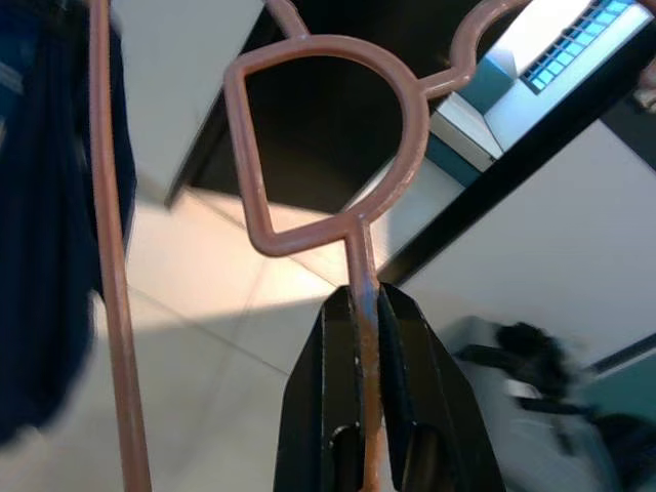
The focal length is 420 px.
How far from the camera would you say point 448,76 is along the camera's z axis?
0.392 feet

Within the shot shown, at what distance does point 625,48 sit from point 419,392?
1205mm

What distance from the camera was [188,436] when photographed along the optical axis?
35.96 inches

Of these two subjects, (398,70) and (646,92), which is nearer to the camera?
(398,70)

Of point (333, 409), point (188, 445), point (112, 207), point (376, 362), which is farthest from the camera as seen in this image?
point (188, 445)

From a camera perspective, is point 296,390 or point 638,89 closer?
point 296,390

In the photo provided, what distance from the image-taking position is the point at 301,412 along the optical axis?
0.070 meters

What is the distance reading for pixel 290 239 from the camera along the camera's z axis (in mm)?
112

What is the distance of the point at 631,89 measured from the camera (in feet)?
3.063

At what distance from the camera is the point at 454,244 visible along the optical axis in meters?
1.211

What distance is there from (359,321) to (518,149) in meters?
1.189

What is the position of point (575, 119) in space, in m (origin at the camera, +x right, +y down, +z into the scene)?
(0.610, -0.288, 1.016)

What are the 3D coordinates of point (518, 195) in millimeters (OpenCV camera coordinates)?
(509, -111, 1106)

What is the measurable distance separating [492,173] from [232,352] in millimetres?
877

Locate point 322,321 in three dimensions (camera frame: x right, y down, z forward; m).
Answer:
(-0.001, 0.018, 0.087)

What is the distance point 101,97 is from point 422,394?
0.450ft

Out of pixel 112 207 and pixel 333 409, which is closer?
pixel 333 409

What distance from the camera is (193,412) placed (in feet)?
3.113

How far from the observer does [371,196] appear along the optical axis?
0.111 meters

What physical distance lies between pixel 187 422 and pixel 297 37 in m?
0.986

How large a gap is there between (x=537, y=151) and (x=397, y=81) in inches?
43.89

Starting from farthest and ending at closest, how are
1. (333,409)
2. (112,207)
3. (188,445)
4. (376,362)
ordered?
1. (188,445)
2. (112,207)
3. (376,362)
4. (333,409)

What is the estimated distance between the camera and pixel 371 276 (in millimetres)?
104
